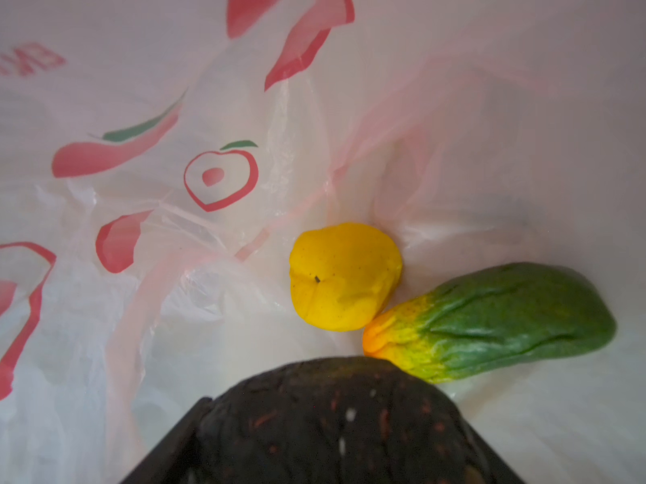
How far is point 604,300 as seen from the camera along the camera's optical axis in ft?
0.409

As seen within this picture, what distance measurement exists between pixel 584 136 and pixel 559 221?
0.038 m

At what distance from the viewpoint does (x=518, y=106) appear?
0.152 m

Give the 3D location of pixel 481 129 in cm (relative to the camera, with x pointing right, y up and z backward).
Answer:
(9.5, 6.2, -16.5)

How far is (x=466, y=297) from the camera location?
0.136 meters

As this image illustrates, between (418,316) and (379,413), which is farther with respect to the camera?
(418,316)

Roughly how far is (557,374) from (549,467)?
46 millimetres

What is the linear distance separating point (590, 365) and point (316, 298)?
0.467 feet

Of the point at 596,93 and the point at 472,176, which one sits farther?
the point at 472,176

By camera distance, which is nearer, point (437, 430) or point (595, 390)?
point (437, 430)

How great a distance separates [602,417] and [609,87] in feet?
0.464

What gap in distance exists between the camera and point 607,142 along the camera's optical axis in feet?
0.414

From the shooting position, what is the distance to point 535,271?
0.128 m

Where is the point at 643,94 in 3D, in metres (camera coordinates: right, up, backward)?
(0.137, 0.059, -0.119)

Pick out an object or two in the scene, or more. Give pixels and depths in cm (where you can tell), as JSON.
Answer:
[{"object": "plastic bag", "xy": [129, 126]}, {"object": "dark bumpy fruit", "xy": [330, 410], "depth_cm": 6.7}, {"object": "lemon", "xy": [344, 276], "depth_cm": 17.4}]

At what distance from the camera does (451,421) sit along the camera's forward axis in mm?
73

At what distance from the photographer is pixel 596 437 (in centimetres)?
12.5

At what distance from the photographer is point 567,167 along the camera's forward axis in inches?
5.35
